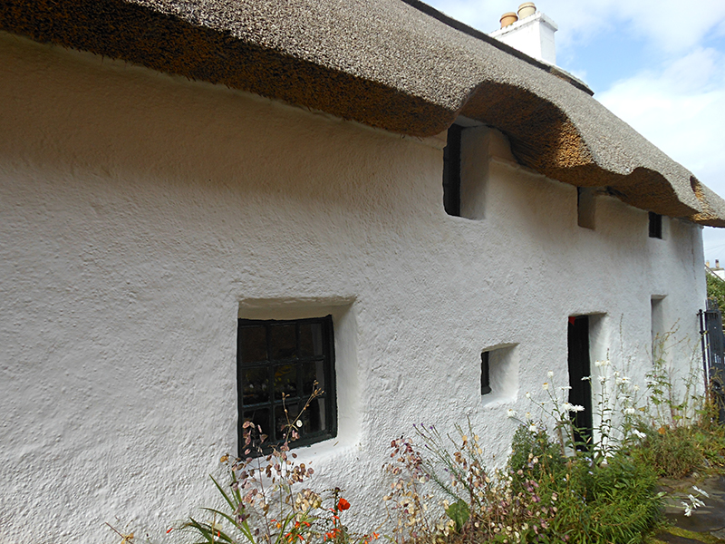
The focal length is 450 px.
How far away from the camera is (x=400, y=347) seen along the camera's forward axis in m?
2.86

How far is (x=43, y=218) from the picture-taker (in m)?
1.74

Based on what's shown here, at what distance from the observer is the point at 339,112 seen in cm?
246

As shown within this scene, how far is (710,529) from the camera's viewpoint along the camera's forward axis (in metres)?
3.54

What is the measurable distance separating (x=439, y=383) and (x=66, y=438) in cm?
213

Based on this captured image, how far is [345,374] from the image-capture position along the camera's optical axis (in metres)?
2.74

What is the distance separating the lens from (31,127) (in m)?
1.73

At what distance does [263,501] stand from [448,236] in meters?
2.05

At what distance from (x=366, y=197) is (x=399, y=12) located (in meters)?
1.61

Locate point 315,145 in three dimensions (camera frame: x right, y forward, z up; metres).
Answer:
(-0.27, 2.57, 0.72)

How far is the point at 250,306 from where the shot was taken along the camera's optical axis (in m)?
2.34

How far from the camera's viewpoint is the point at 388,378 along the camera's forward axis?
2.78 m

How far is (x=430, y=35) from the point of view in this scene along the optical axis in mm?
2912

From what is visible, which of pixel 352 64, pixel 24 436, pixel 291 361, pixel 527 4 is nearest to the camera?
pixel 24 436

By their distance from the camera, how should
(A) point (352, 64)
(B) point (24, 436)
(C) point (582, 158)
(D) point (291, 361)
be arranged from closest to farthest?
(B) point (24, 436)
(A) point (352, 64)
(D) point (291, 361)
(C) point (582, 158)

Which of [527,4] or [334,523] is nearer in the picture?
[334,523]

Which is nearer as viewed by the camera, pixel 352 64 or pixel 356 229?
pixel 352 64

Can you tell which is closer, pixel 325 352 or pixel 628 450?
pixel 325 352

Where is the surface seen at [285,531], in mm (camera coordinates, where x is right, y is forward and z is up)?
(-381, 2240, -1292)

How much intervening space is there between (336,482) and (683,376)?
19.6ft

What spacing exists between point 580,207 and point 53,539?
510 cm

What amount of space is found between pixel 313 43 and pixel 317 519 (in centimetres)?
235

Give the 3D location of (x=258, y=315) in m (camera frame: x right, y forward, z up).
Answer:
(-0.58, 2.51, -0.24)
